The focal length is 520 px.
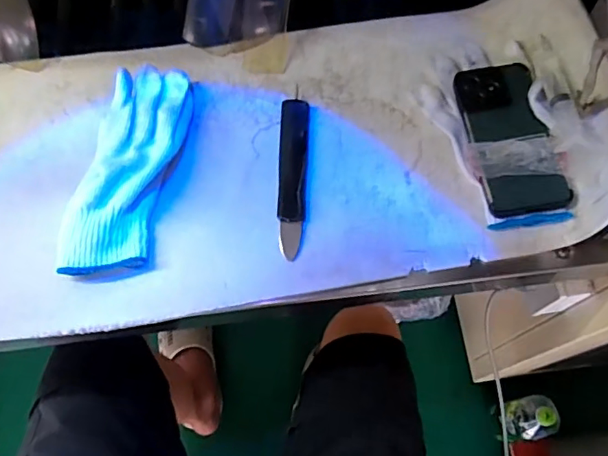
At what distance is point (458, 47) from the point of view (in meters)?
0.568

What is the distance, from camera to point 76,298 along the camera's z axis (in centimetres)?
48.1

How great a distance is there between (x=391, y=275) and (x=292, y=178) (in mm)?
133

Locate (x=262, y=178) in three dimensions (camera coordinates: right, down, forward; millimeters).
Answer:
(-41, -49, 525)

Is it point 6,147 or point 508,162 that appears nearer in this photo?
point 508,162

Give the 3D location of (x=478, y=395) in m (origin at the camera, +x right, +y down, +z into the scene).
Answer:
(0.359, 0.344, 1.056)

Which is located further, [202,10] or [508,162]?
[202,10]

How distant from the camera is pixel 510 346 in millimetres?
832

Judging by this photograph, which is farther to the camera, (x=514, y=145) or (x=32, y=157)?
(x=32, y=157)

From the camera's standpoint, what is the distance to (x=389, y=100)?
0.553m

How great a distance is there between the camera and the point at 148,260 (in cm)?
49.3

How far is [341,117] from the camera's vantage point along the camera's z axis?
1.795 ft

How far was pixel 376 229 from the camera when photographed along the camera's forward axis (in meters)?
0.501

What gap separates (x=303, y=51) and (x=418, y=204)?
0.218 meters

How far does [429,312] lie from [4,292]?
2.437ft

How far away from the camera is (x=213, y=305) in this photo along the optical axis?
0.479m

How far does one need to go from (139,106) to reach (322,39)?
0.215 m

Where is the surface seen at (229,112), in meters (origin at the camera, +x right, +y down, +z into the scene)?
(-0.077, -0.121, 0.552)

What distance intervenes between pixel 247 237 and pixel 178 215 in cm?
7.2

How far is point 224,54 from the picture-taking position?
0.582 meters

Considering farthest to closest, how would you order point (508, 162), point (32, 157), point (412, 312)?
1. point (412, 312)
2. point (32, 157)
3. point (508, 162)

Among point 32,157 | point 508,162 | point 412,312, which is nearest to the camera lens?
point 508,162

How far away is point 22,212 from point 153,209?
0.126m
